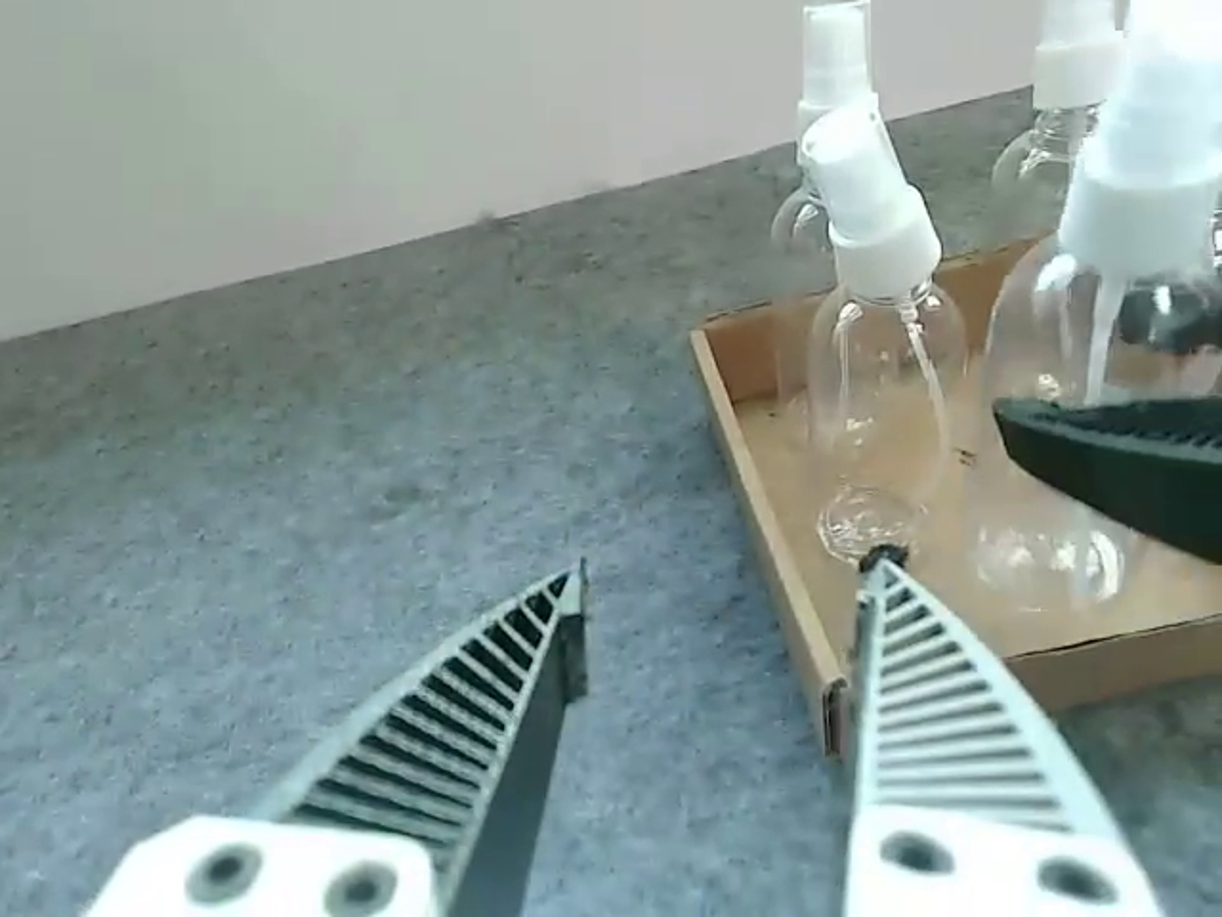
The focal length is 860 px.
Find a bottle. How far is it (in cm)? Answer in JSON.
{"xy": [888, 342], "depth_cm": 22.2}
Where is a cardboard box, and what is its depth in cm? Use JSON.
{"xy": [1156, 635], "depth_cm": 21.0}
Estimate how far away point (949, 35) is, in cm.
44.7
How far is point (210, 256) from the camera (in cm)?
47.9
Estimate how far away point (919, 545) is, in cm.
28.0
